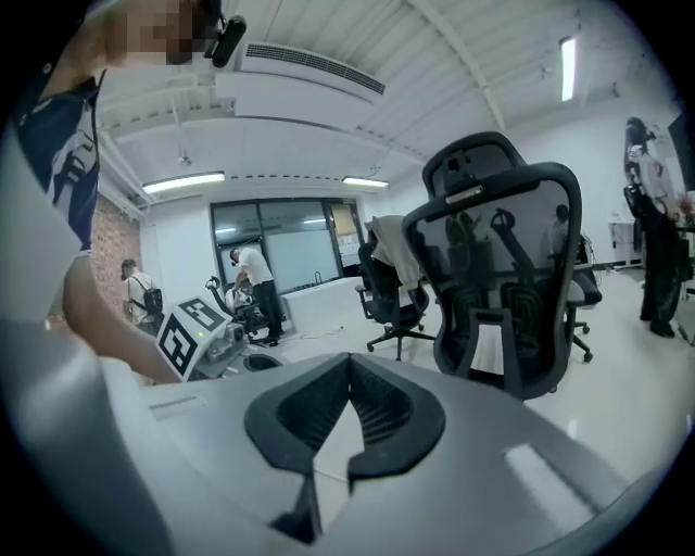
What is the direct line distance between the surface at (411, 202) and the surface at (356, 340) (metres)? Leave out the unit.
3.38

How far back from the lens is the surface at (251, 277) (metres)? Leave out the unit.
1.99

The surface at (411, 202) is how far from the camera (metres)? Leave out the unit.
3.60

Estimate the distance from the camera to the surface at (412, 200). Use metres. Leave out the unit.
3.57

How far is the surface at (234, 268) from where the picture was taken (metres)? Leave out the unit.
2.75

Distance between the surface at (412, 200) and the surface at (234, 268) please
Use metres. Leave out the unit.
4.14

